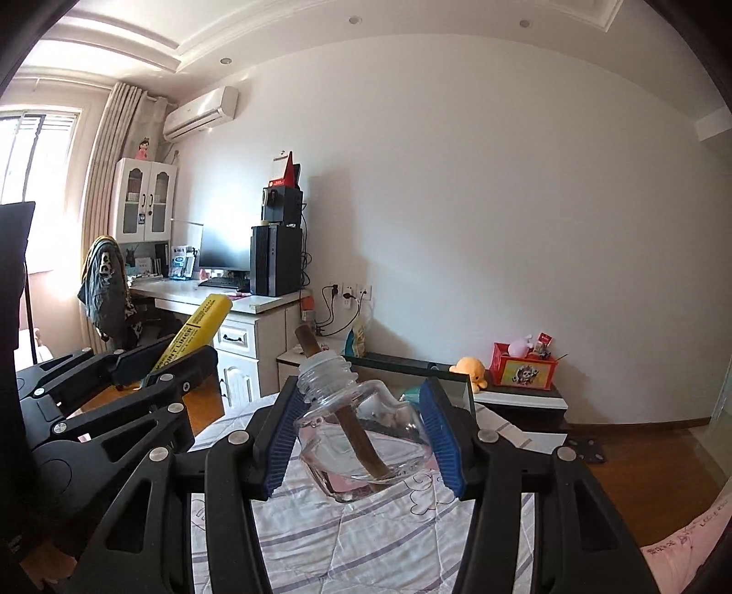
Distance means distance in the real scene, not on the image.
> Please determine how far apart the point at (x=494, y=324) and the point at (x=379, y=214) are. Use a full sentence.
The point at (x=494, y=324) and the point at (x=379, y=214) are 0.88 m apart.
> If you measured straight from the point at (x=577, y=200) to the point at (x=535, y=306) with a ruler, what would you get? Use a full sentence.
The distance from the point at (x=577, y=200) to the point at (x=535, y=306) is 0.68 m.
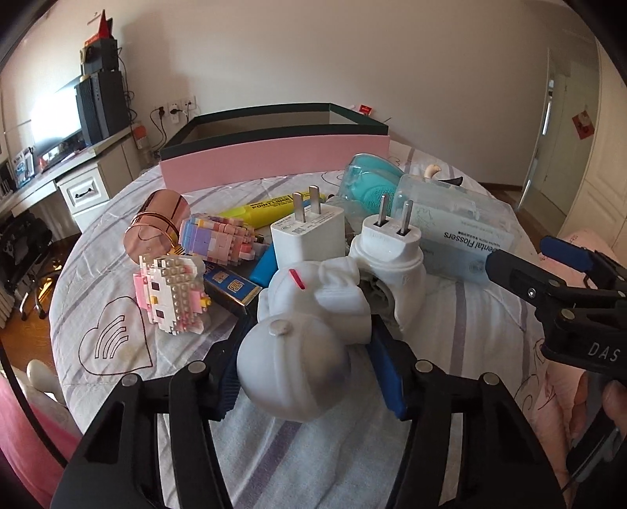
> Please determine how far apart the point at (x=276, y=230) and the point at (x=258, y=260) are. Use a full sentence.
The point at (x=276, y=230) and the point at (x=258, y=260) are 0.04 m apart.
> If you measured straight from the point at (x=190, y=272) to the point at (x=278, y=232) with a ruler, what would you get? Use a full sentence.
The distance from the point at (x=190, y=272) to the point at (x=278, y=232) is 0.05 m.
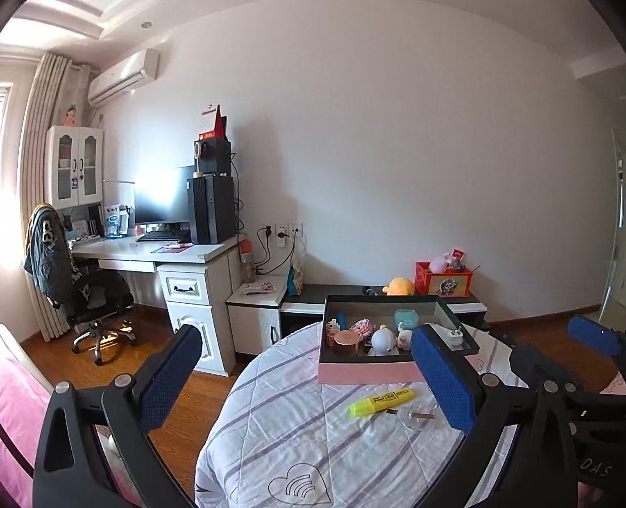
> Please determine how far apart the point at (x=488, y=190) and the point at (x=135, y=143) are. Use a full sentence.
The point at (x=488, y=190) and the point at (x=135, y=143) are 2.66 m apart.
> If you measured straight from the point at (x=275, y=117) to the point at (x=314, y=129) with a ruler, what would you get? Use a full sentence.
The distance from the point at (x=275, y=117) to the point at (x=314, y=129) is 0.26 m.
